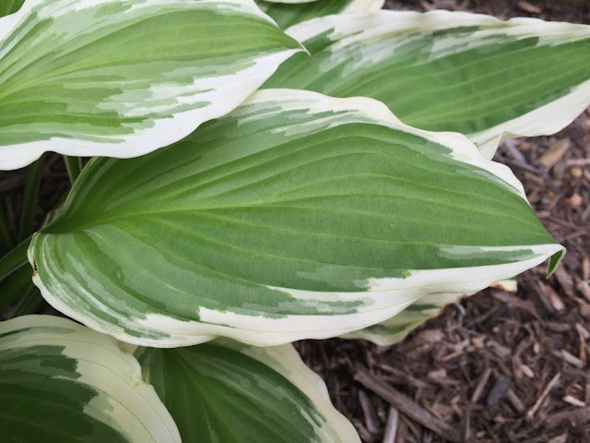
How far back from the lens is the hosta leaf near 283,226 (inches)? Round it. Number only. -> 10
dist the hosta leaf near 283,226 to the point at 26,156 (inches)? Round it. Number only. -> 3
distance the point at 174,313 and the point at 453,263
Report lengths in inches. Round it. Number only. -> 3
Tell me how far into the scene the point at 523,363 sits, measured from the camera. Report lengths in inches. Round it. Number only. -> 15
